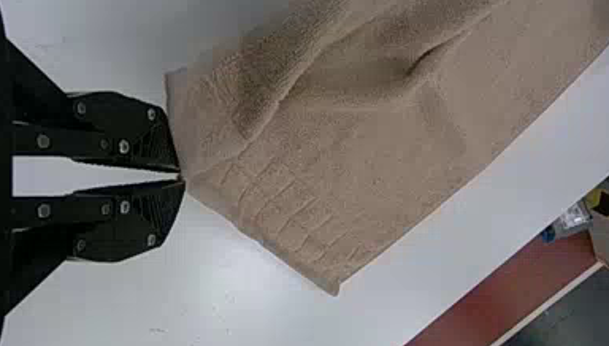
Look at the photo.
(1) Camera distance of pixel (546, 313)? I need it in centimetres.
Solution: 251 cm
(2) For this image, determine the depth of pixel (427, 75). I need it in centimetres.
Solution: 28 cm
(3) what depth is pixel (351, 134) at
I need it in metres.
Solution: 0.30 m
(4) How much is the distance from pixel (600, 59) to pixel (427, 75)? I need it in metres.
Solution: 0.22 m
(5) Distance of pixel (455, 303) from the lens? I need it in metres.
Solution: 2.05 m
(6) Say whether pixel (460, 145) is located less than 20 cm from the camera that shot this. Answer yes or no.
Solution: No
